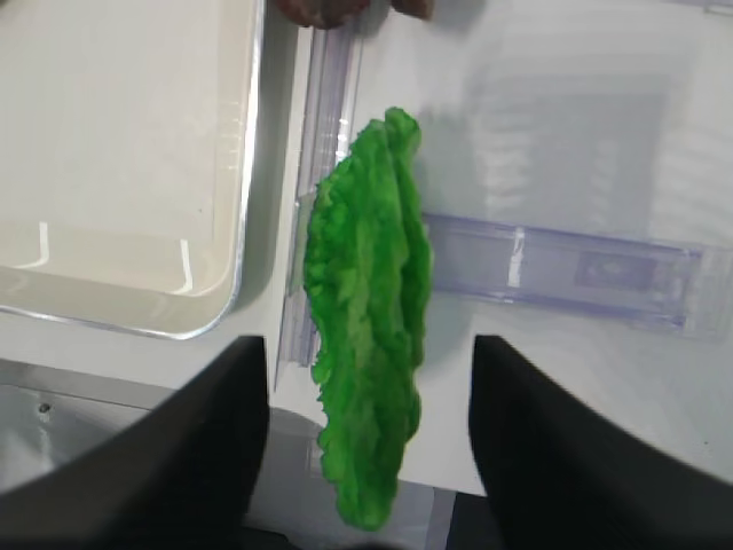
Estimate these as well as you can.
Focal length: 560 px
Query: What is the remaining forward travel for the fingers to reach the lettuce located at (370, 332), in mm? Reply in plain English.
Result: Counting only the direction the gripper points, the lettuce located at (370, 332) is ahead of the jaw tips by 39 millimeters.
